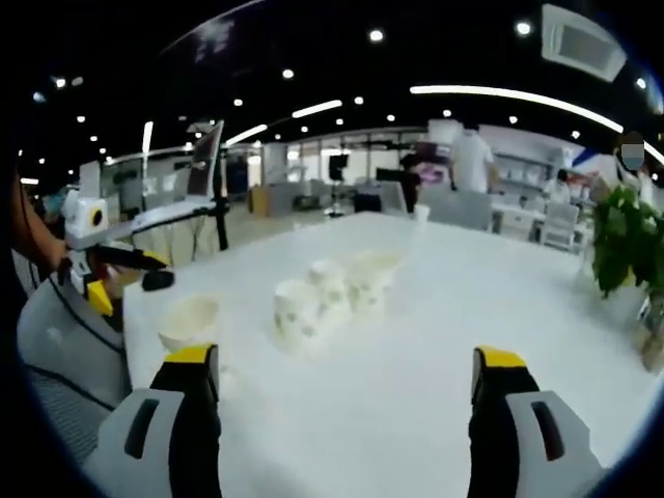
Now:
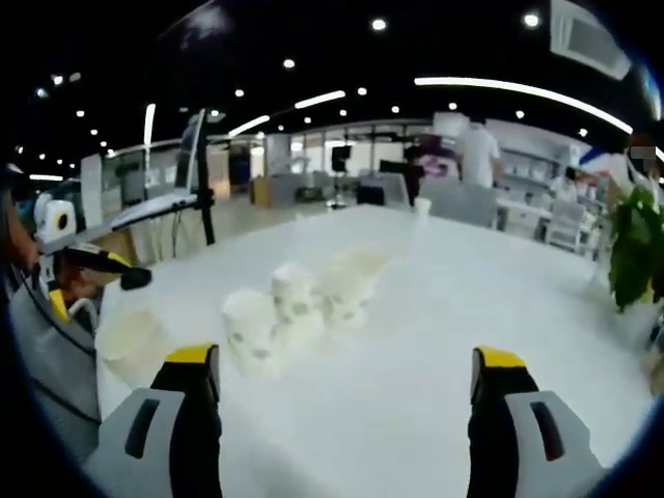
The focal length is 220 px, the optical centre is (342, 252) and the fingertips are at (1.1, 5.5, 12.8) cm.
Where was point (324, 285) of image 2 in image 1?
[351, 278]
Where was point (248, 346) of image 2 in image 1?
[298, 324]
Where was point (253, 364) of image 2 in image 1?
[299, 342]
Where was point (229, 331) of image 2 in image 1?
[282, 312]
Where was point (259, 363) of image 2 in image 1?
[305, 341]
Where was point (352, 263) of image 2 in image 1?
[372, 260]
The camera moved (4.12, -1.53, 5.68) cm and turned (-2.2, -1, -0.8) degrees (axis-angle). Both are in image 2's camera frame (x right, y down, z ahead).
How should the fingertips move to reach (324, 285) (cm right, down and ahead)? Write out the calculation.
In image 1: (351, 278)
Lens distortion: small
With the camera's turn undone = (351, 278) rotated by (2.2, 1, 0.8) degrees = (355, 270)
Shift in x = 355 - 324 = 31 px
Pixels from centre = 355 - 342 = 13 px
Depth = (focal length × move right - pixels from centre × move ahead) / shift = (220 × 4.12 - 13 × 5.68) / 31 = (906.4 - 73.84) / 31 = 832.56 / 31 = 26.9 cm
Right of the camera = (x - centre x) × depth / focal length = (324 - 342) × 26.9 / 220 = -2.2 cm
Down from the camera = (y - centre y) × depth / focal length = (285 - 252) × 26.9 / 220 = 4.0 cm
Offset = (right, down, depth) - fingertips = (-2.2, 4.0, 26.9) - (1.1, 5.5, 12.8) = (-3.3, -1.5, 14.1) cm
Between the fingers? no
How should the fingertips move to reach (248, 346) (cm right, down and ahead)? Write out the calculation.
In image 1: (298, 324)
Lens distortion: too large to triangulate
Depth ≈ 18.0 cm
Right of the camera ≈ -8.8 cm
Down from the camera ≈ 8.8 cm
Offset = (right, down, depth) - fingertips = (-8.8, 8.8, 18.0) - (1.1, 5.5, 12.8) = (-9.9, 3.3, 5.2) cm
Between the fingers? no
